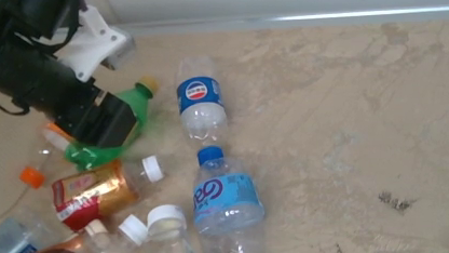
### What distance separates the blue-capped bottle at (203, 114) from the camera?
0.510 m

### Planning a pinch grasp on the blue-capped bottle at (203, 114): how wide is it?
0.052 m

